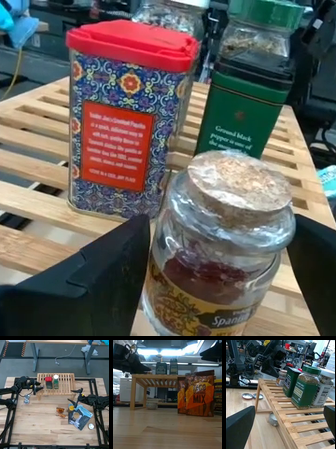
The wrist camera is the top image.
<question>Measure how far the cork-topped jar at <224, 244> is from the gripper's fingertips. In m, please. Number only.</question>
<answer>0.033</answer>
